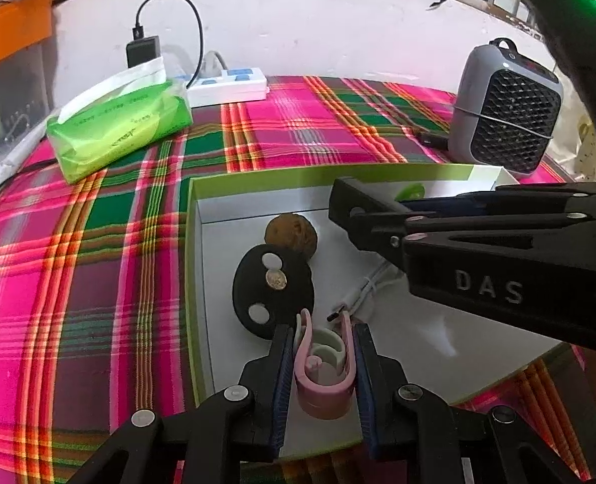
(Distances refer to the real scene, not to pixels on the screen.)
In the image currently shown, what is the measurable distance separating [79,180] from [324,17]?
0.421 meters

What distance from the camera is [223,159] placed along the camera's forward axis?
240 millimetres

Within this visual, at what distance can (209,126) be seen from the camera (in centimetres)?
28.8

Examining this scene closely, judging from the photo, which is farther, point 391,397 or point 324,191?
point 324,191

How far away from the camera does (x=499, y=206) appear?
0.401 ft

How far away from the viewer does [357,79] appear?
45.6 cm

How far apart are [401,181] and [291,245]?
0.096 metres

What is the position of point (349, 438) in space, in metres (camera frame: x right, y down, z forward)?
(0.020, 0.081, 0.108)

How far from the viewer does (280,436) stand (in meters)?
0.069

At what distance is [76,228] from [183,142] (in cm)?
12.9

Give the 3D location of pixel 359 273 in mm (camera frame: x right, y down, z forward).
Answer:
(34, 17, 169)

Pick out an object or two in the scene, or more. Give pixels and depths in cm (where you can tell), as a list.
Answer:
- white tray (482,175): 21.4 cm
- white cable (364,290)
- pink clip (324,383): 10.5 cm

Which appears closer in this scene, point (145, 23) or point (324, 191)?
point (324, 191)

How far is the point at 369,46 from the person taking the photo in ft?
1.450

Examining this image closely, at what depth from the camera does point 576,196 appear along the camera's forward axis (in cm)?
8.4

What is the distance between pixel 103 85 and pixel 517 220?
1.016 ft

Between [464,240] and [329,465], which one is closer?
[464,240]

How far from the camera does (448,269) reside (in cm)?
7.5
